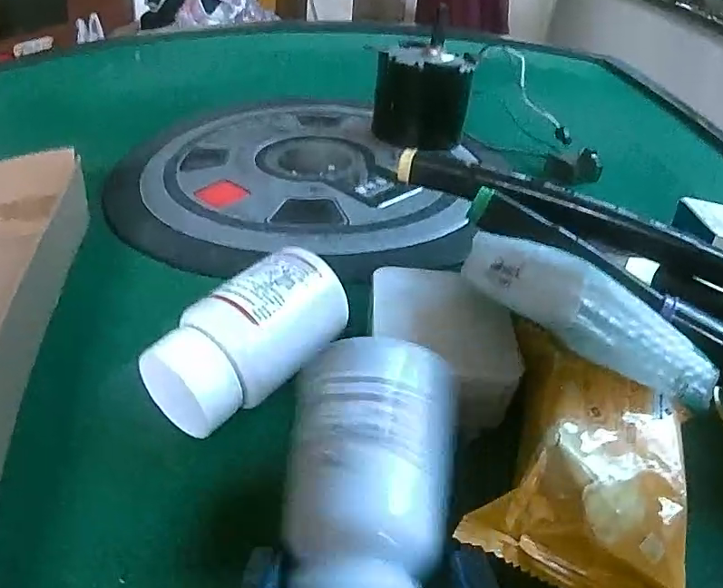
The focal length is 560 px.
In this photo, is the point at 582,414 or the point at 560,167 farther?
the point at 560,167

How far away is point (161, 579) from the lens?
0.121m

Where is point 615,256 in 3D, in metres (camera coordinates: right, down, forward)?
(0.096, -0.018, 0.198)

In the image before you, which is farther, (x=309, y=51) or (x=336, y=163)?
(x=309, y=51)

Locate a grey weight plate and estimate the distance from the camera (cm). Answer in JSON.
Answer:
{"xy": [288, 192], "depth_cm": 27.5}

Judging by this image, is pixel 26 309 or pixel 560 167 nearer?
pixel 26 309

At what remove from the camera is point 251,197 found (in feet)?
0.884

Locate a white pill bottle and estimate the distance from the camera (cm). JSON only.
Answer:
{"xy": [369, 460], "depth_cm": 11.3}

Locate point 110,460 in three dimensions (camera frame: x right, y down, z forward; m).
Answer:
(-0.075, 0.046, 0.148)

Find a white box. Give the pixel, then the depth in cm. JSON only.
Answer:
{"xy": [451, 319], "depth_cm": 16.3}

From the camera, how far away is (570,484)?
118 mm

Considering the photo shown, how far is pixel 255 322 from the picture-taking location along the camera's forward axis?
0.154 meters

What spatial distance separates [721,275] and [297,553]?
0.596ft

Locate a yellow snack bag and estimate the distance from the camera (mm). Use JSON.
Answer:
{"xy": [605, 492], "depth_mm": 116}

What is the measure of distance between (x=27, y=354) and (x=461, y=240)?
7.27 inches

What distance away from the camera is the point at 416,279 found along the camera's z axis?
6.98 inches

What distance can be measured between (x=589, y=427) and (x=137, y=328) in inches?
6.14

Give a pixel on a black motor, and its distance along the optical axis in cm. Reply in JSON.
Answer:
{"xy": [419, 97], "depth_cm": 30.8}

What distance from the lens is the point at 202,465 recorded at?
0.490 feet

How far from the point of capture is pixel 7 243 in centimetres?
23.2

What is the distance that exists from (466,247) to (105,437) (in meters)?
0.168

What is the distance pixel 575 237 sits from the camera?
18.2cm

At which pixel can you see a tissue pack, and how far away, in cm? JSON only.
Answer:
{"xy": [596, 319], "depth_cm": 12.9}
